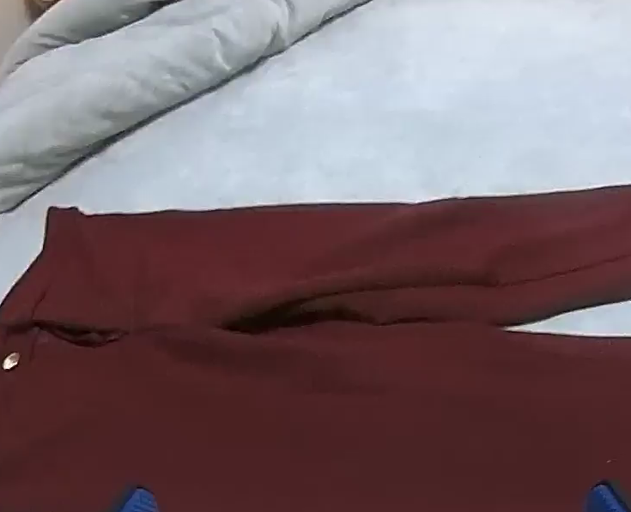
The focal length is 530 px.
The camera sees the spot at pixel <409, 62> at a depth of 77 cm.
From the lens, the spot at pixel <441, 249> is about 44 cm away.
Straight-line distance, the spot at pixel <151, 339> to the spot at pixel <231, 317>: 7 cm.
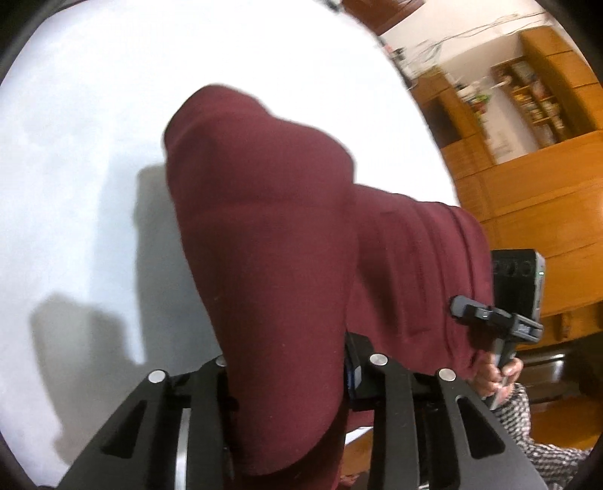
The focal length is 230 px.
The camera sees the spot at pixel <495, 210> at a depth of 119 cm.
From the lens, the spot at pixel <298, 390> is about 7 cm away.
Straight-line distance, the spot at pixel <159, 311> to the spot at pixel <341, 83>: 49 cm.
